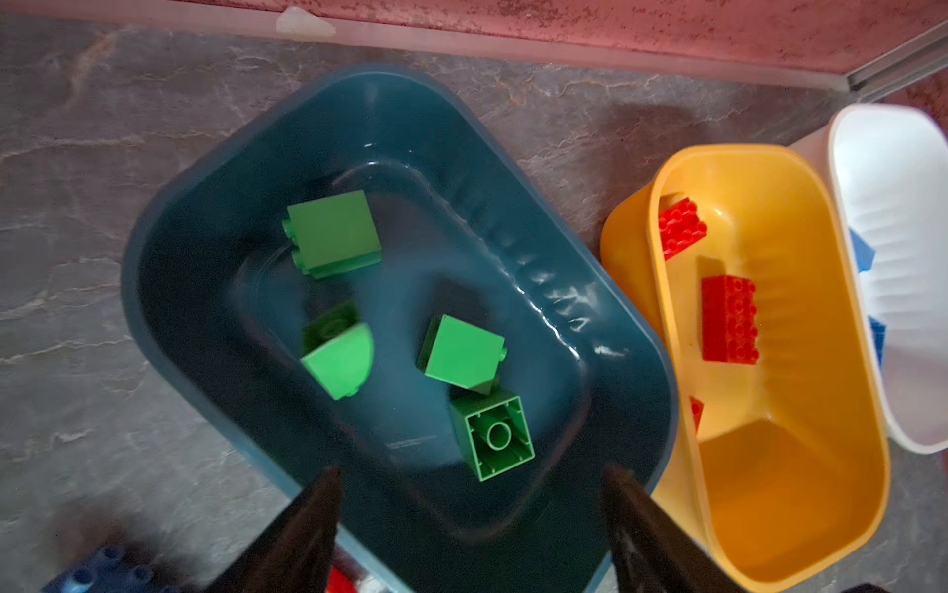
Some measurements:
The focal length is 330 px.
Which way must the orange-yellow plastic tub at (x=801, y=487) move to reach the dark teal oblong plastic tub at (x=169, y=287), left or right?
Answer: left
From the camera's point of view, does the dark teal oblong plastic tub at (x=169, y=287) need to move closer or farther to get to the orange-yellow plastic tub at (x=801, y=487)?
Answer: farther
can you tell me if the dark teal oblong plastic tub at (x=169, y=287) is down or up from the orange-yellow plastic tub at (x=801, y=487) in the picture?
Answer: up
